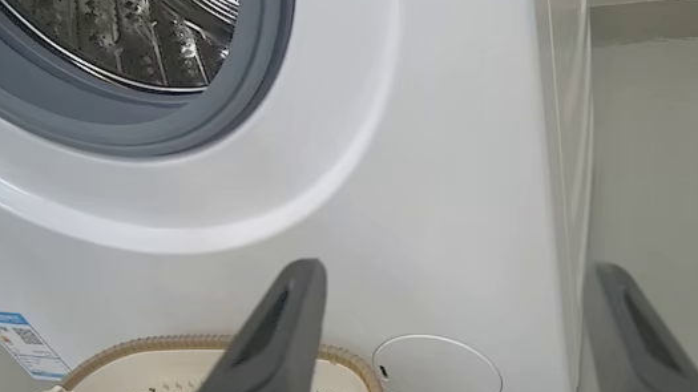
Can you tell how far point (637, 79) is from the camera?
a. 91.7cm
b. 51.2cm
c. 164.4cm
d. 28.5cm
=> a.
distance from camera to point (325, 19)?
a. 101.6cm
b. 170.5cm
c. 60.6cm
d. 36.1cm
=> d.
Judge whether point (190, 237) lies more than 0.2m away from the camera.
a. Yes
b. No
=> a.
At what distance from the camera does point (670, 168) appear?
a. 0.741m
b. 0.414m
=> a.
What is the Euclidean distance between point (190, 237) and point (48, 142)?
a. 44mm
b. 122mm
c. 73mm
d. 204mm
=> b.
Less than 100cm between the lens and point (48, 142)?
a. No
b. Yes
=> b.
